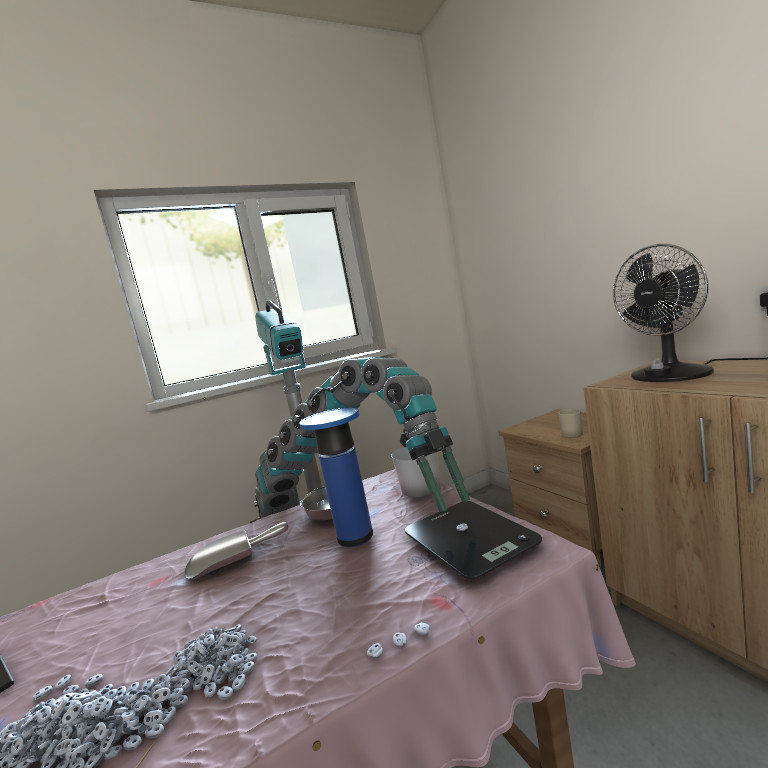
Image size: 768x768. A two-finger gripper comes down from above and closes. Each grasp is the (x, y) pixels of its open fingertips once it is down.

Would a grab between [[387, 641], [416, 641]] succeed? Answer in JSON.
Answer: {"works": false, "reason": "slips"}

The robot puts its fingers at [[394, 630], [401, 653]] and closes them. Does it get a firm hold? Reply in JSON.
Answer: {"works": true}

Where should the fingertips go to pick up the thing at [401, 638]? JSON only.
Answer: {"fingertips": [[395, 653], [406, 630]]}

